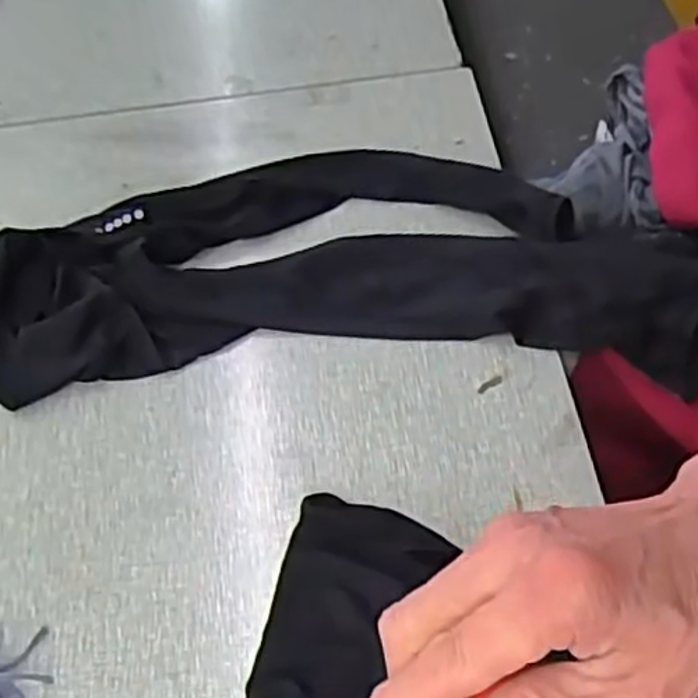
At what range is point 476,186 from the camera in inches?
32.17

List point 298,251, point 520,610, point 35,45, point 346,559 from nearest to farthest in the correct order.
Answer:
1. point 520,610
2. point 346,559
3. point 298,251
4. point 35,45

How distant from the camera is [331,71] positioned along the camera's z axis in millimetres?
959

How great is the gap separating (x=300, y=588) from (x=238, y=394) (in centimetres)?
18.0

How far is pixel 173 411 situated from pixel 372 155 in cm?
30.2

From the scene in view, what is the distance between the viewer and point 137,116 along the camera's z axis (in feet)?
3.101

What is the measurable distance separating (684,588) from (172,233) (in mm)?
611

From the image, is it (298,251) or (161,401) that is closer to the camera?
(161,401)

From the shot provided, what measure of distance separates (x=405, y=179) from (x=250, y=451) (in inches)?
11.99

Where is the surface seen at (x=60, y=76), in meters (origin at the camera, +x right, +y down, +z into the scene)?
(-0.317, -0.298, 0.998)

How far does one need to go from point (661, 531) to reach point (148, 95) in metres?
0.825

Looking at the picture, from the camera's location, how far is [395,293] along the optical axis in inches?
30.00

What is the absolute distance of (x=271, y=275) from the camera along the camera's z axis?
2.568 feet

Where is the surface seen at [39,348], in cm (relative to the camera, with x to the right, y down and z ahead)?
(-25.1, 0.0, 71.9)

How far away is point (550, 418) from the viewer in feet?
2.257

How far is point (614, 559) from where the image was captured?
0.282m

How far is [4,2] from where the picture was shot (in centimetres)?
108.9

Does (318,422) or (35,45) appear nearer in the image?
(318,422)

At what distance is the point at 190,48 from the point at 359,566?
65.7 cm

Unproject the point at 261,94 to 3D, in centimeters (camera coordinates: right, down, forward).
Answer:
(-9.1, -26.6, 95.0)

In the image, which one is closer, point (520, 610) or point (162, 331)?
point (520, 610)

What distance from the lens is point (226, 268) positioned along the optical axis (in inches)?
31.12

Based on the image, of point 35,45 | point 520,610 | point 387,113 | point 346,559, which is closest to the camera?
point 520,610
